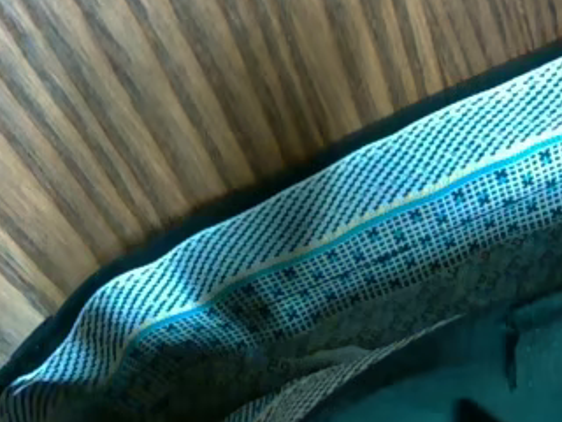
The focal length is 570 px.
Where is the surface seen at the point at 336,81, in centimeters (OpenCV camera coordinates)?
(1.0, -2.4, 10.6)

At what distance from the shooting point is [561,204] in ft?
0.431

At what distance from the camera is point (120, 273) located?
12.3 centimetres

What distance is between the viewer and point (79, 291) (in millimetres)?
124

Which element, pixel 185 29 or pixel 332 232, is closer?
pixel 185 29

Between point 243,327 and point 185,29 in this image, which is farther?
point 243,327

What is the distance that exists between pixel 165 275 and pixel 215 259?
11mm

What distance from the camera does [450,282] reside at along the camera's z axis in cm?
13.8

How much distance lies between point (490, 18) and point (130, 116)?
68 mm

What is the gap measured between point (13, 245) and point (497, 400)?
0.468 ft

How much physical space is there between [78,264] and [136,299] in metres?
0.014

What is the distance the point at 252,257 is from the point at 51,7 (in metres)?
0.060

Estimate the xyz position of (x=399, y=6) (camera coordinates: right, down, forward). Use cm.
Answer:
(2.1, -3.6, 10.0)

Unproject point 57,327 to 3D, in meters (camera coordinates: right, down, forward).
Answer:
(-0.051, 0.026, 0.128)

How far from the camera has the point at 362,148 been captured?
0.115 m

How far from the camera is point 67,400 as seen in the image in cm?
13.5

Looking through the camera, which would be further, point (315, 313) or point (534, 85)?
point (315, 313)

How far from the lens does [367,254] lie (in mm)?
128

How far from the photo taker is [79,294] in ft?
0.409

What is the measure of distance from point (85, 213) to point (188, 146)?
2.5 cm

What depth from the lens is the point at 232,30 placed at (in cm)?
9.7
